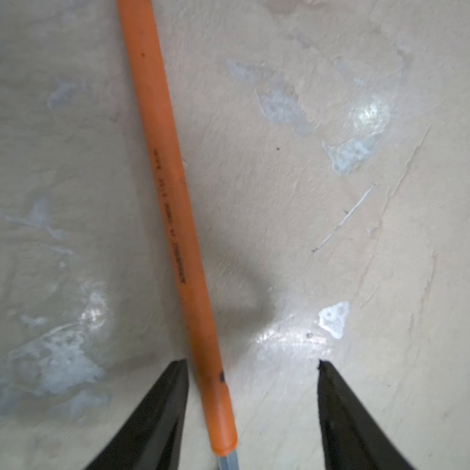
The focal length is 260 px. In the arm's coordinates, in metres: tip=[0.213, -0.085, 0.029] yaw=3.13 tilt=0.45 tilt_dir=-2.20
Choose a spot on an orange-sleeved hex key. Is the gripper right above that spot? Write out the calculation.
Orange-sleeved hex key: at (175, 201)
Where the gripper would land: (236, 350)
Error right in the picture ≈ -0.024 m
Error up in the picture ≈ 0.059 m
Picture right, in the arm's axes = (cos(yaw), sin(yaw)) = (cos(3.13), sin(3.13)) = (-1.000, 0.012)
Picture up, in the arm's axes = (-sin(yaw), cos(yaw)) = (-0.012, -1.000)
Move = error right · picture right + error up · picture up = -0.024 · (-1.000, 0.012) + 0.059 · (-0.012, -1.000) = (0.023, -0.059) m
Goal = tip + move = (0.213, -0.085) + (0.023, -0.059) = (0.236, -0.144) m
Length of the move = √(0.023² + (-0.059)²) = 0.063 m
Lined up (within 0.02 m)? 0.063 ≥ 0.02, so no
